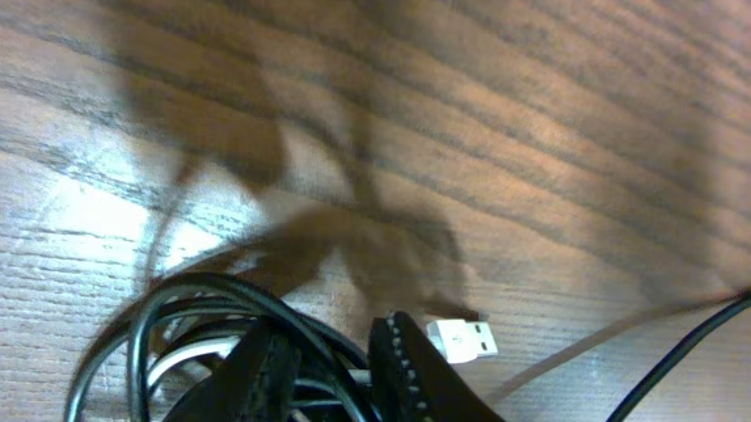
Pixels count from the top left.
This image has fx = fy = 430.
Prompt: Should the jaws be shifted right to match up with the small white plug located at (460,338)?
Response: yes

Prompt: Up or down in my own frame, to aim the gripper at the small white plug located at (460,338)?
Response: down

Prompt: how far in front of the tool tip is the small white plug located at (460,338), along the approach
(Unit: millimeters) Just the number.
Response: 37

